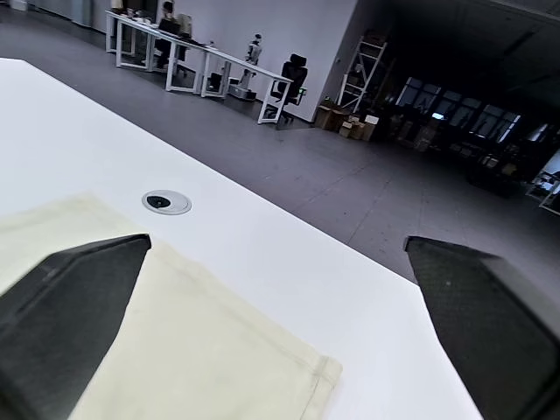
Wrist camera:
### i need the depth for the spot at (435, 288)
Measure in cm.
~8.2 centimeters

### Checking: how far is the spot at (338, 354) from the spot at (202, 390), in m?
~0.113 meters

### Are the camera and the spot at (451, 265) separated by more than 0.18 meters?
No

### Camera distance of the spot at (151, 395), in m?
~0.163 meters

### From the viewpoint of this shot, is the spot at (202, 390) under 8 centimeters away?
No

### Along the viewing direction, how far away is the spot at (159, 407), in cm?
~15.9 centimeters

